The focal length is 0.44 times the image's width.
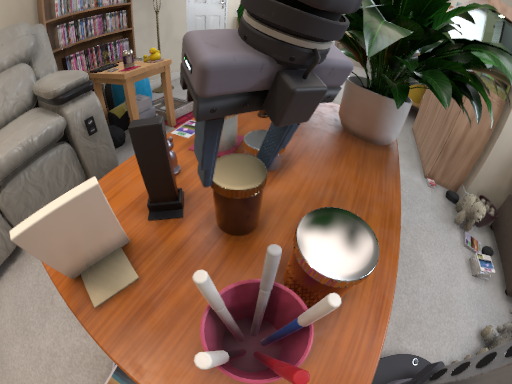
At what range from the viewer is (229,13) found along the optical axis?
104.12 inches

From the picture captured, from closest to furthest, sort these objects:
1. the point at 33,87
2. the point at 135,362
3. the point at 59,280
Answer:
the point at 135,362 < the point at 59,280 < the point at 33,87

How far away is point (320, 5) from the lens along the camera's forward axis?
0.257ft

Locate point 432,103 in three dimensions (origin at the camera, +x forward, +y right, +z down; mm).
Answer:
(1362, 1485, -745)

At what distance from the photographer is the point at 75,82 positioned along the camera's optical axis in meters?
0.681

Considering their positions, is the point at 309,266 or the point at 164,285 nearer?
the point at 309,266

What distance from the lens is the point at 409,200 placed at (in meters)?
1.074

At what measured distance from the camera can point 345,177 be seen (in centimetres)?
44.0

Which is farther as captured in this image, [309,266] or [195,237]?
[195,237]

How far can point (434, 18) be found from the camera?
254 mm

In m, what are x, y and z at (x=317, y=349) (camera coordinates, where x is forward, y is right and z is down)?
(0.206, 0.071, 0.182)

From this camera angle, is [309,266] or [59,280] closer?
[309,266]

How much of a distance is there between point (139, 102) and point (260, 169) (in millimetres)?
1348

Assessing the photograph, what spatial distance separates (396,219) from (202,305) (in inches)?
14.18

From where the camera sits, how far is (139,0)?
56.56 inches

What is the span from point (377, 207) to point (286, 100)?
1.120ft

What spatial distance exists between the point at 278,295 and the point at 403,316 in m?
0.778

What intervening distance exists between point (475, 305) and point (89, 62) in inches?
118.21

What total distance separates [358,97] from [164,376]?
670mm

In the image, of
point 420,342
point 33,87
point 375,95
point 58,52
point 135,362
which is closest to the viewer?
point 135,362

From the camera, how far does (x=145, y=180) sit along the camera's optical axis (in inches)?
11.74

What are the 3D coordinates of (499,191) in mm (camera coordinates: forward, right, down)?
(866, 1663, -3)

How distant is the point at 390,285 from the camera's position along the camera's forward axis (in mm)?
265
